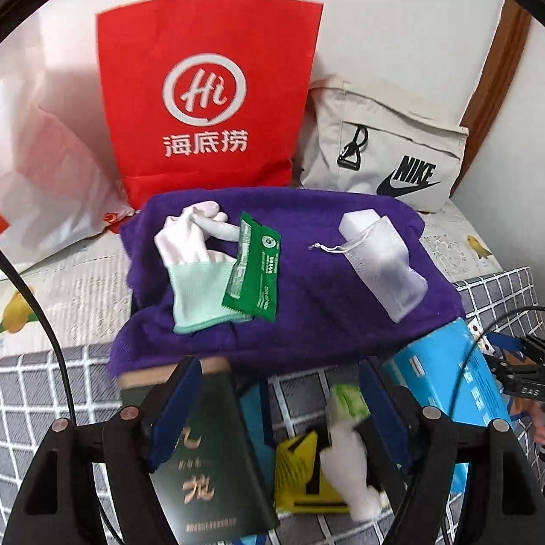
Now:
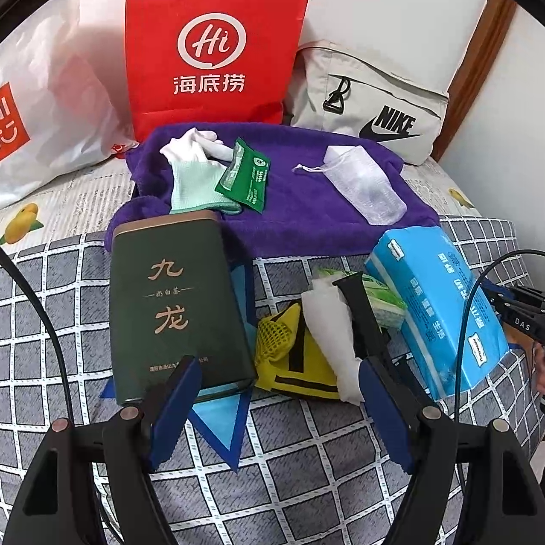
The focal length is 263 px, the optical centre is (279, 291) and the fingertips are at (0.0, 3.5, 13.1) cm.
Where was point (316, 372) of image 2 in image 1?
[331, 494]
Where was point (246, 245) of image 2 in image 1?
[259, 367]
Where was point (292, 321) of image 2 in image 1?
[309, 455]
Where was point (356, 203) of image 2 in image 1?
[377, 293]
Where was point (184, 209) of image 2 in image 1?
[190, 327]
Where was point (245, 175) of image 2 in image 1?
[254, 268]
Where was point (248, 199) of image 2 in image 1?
[259, 306]
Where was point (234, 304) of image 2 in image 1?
[252, 464]
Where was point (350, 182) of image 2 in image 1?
[372, 267]
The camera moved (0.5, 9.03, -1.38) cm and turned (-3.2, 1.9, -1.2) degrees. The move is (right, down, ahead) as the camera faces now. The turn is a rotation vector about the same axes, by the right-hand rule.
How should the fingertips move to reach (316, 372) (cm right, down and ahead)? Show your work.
In image 1: (331, 494)
Lens distortion: too large to triangulate
Estimated depth ≈ 17.9 cm
Right of the camera ≈ 2.6 cm
Down from the camera ≈ 5.7 cm
Offset = (right, down, depth) - fingertips = (2.6, 5.7, 17.9) - (0.0, 3.5, 13.1) = (2.6, 2.2, 4.8) cm
Would the fingertips close on that exact spot? no
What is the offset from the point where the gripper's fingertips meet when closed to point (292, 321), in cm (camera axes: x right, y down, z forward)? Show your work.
In image 1: (309, 455)
Lens distortion: too large to triangulate
Estimated depth ≈ 18.6 cm
Right of the camera = (x - centre x) × depth / focal length = (292 - 279) × 18.6 / 263 = 0.9 cm
Down from the camera = (y - centre y) × depth / focal length = (321 - 291) × 18.6 / 263 = 2.1 cm
Offset = (right, down, depth) - fingertips = (0.9, 2.1, 18.6) - (0.0, 3.5, 13.1) = (0.9, -1.4, 5.5) cm
Would the fingertips close on that exact spot? no
